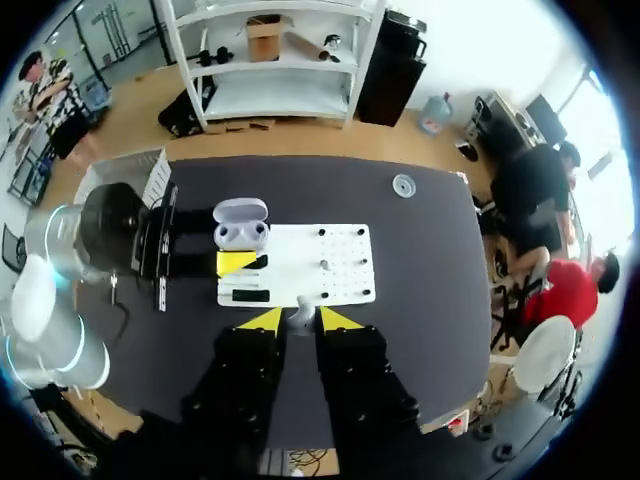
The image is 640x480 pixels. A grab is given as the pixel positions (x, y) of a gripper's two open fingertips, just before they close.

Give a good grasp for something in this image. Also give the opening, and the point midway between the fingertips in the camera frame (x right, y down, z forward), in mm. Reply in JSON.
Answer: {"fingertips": [[253, 285], [253, 307]], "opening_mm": 40, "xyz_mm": [-98, 113, 361]}

